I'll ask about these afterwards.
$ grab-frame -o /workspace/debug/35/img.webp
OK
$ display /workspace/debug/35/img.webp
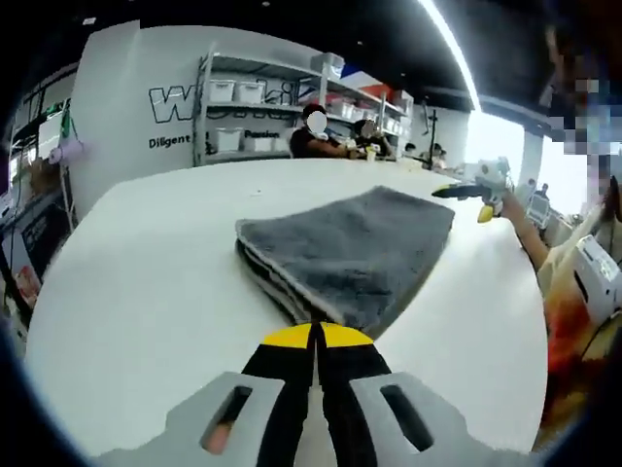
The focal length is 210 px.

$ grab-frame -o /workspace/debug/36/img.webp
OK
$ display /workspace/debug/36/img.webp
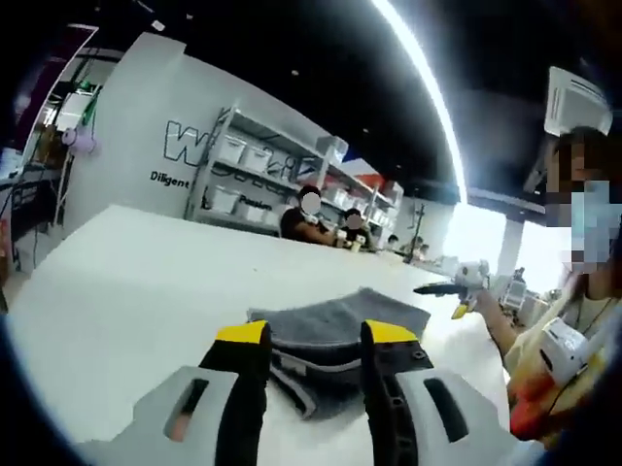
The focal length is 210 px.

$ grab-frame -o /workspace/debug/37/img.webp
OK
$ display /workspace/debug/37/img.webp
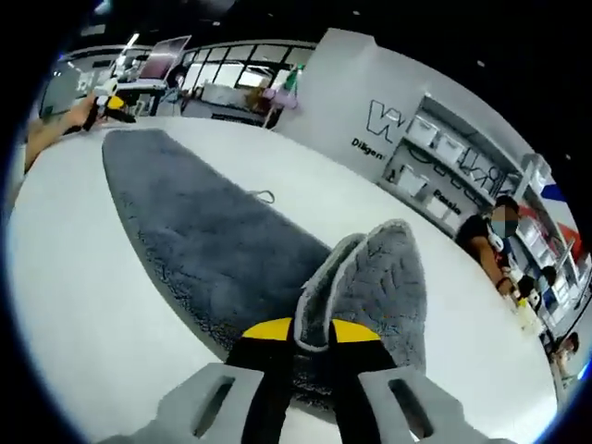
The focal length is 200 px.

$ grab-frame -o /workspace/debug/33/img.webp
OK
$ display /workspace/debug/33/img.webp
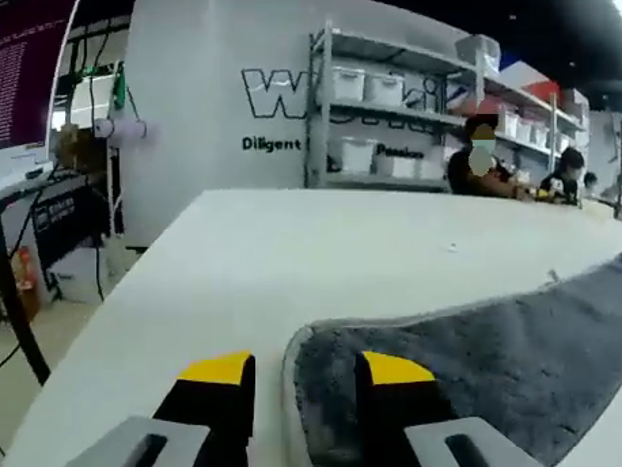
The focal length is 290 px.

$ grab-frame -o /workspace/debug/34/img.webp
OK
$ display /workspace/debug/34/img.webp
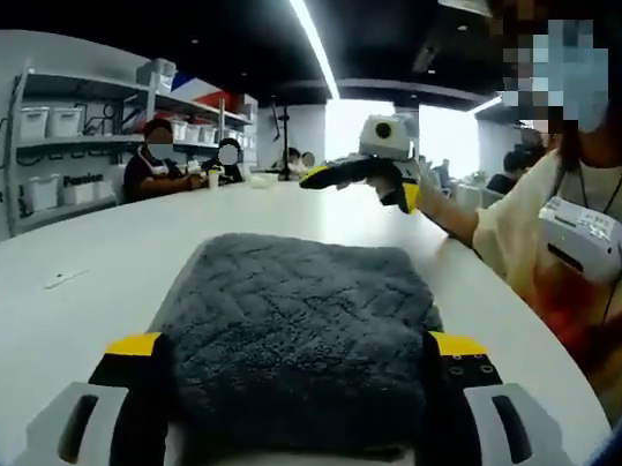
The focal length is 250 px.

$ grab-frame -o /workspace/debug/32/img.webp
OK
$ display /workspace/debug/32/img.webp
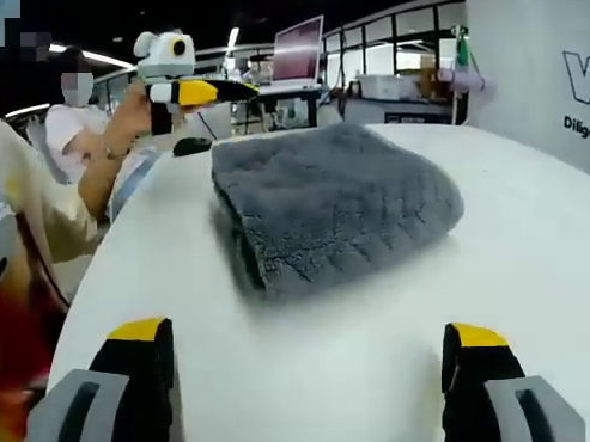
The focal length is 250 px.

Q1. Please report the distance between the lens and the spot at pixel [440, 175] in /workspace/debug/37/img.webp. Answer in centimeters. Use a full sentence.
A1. The spot at pixel [440, 175] in /workspace/debug/37/img.webp appears at a camera distance of 204.1 centimeters.

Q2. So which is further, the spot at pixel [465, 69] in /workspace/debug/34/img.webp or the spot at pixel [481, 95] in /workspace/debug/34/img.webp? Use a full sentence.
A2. Comparing the spot at pixel [465, 69] in /workspace/debug/34/img.webp with the spot at pixel [481, 95] in /workspace/debug/34/img.webp, the object at greater depth is the spot at pixel [481, 95] in /workspace/debug/34/img.webp.

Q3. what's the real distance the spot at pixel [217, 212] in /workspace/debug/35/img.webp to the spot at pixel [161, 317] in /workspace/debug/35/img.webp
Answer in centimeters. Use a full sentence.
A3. The segment joining the spot at pixel [217, 212] in /workspace/debug/35/img.webp and the spot at pixel [161, 317] in /workspace/debug/35/img.webp has a length of 23.8 centimeters.

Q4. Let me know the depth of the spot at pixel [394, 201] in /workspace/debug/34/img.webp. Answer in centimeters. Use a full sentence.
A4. The spot at pixel [394, 201] in /workspace/debug/34/img.webp lies at roughly 37.8 centimeters from the camera.

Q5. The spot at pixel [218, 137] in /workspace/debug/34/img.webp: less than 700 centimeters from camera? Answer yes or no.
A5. Yes

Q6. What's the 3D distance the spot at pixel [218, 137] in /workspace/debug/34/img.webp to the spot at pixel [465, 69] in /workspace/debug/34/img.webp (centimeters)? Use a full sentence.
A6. The distance of the spot at pixel [218, 137] in /workspace/debug/34/img.webp from the spot at pixel [465, 69] in /workspace/debug/34/img.webp is about 469.6 centimeters.

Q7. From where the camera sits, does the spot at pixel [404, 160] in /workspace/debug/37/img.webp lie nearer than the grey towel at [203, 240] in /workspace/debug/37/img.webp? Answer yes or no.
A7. No

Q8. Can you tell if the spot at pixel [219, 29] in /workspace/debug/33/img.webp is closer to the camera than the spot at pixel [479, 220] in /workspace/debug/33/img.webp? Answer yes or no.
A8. No

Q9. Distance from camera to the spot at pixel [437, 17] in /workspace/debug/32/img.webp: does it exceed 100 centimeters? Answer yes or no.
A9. Yes

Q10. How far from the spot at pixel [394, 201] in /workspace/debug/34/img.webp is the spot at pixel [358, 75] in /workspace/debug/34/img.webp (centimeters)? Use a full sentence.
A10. The distance separating the spot at pixel [358, 75] in /workspace/debug/34/img.webp and the spot at pixel [394, 201] in /workspace/debug/34/img.webp is roughly 522.4 centimeters.

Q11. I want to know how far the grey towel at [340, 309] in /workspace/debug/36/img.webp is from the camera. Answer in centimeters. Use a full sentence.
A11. The camera sees the grey towel at [340, 309] in /workspace/debug/36/img.webp at a depth of 32.2 centimeters.

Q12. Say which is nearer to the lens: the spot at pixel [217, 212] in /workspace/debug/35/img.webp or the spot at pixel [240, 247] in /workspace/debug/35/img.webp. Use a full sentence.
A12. For the spot at pixel [217, 212] in /workspace/debug/35/img.webp versus the spot at pixel [240, 247] in /workspace/debug/35/img.webp, closer to the camera is the spot at pixel [240, 247] in /workspace/debug/35/img.webp.

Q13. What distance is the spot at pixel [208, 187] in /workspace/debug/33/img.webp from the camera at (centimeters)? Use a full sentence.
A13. The distance from the camera to the spot at pixel [208, 187] in /workspace/debug/33/img.webp is 243.4 centimeters.

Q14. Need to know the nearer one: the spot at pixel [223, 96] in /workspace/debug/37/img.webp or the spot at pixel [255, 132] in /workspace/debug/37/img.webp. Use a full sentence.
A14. Of the spot at pixel [223, 96] in /workspace/debug/37/img.webp and the spot at pixel [255, 132] in /workspace/debug/37/img.webp, the shallower in depth is the spot at pixel [255, 132] in /workspace/debug/37/img.webp.

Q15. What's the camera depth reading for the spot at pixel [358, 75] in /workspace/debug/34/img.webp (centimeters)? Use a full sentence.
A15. The camera depth at the spot at pixel [358, 75] in /workspace/debug/34/img.webp is 434.7 centimeters.

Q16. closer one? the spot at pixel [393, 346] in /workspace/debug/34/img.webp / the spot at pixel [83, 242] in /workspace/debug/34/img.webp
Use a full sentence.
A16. Out of the spot at pixel [393, 346] in /workspace/debug/34/img.webp and the spot at pixel [83, 242] in /workspace/debug/34/img.webp, closest to the camera is the spot at pixel [393, 346] in /workspace/debug/34/img.webp.

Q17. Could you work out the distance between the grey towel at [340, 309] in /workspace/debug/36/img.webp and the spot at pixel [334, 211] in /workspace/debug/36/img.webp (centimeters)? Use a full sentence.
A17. As the crow flies, the grey towel at [340, 309] in /workspace/debug/36/img.webp to the spot at pixel [334, 211] in /workspace/debug/36/img.webp is 389.7 centimeters.

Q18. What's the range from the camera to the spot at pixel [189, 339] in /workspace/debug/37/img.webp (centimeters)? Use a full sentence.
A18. Relative to the camera, the spot at pixel [189, 339] in /workspace/debug/37/img.webp sits at a depth of 8.7 centimeters.

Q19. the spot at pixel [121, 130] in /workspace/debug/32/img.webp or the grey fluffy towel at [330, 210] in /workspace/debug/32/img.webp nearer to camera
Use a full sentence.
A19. From the camera's viewpoint, the closer of the spot at pixel [121, 130] in /workspace/debug/32/img.webp and the grey fluffy towel at [330, 210] in /workspace/debug/32/img.webp is the grey fluffy towel at [330, 210] in /workspace/debug/32/img.webp.

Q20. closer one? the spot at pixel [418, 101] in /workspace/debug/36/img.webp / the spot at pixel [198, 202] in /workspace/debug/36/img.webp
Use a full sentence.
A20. Comparing how far the spot at pixel [418, 101] in /workspace/debug/36/img.webp and the spot at pixel [198, 202] in /workspace/debug/36/img.webp are from the camera, the nearer is the spot at pixel [198, 202] in /workspace/debug/36/img.webp.

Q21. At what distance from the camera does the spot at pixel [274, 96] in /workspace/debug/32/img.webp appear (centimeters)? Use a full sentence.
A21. The image puts the spot at pixel [274, 96] in /workspace/debug/32/img.webp at a depth of 70.3 centimeters.

